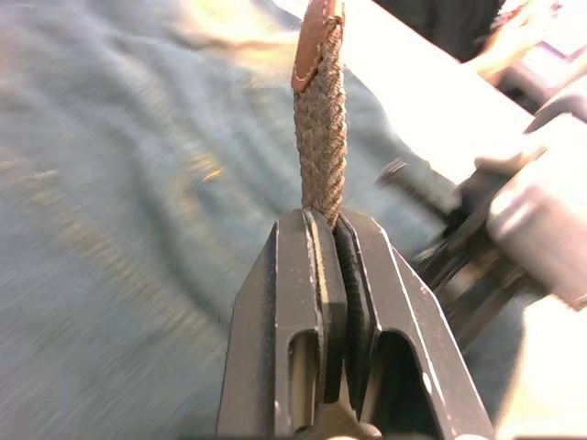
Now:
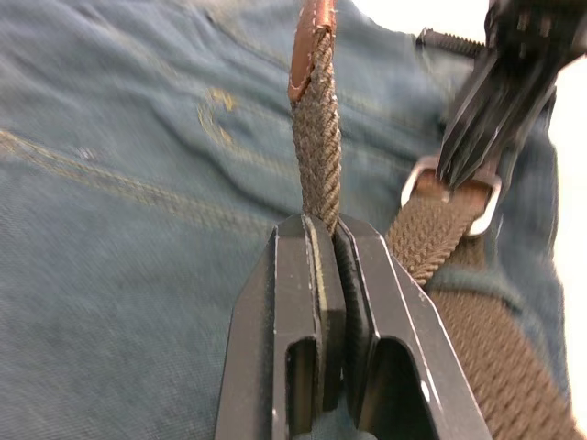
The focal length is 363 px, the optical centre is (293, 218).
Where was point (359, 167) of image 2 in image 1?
hidden
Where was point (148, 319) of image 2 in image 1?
[122, 337]
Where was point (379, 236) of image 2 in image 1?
on the gripper
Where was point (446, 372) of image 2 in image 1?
on the gripper
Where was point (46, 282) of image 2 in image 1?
[49, 273]
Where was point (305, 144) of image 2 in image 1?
on the gripper
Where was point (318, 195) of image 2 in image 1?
on the gripper
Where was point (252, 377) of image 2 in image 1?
on the gripper
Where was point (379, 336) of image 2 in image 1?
on the gripper
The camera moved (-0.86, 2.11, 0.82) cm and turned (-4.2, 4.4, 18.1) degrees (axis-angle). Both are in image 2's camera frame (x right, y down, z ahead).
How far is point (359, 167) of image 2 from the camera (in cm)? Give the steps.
Same point in image 1: hidden, so can't triangulate
Estimated depth: about 22.2 cm
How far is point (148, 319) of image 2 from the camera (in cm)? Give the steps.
Same point in image 1: (122, 337)
Lens distortion: small
With the camera's turn undone = (122, 337) rotated by (4.2, -4.4, -18.1) degrees = (135, 364)
Shift in y = 364 - 319 = 45 px
Pixels from centre = 364 - 218 = 146 px
Depth = (focal length * move down - pixels from centre * move ahead) / shift = (363 * 2.11 - 146 * 0.82) / 45 = (765.93 - 119.72) / 45 = 646.21 / 45 = 14.4 cm
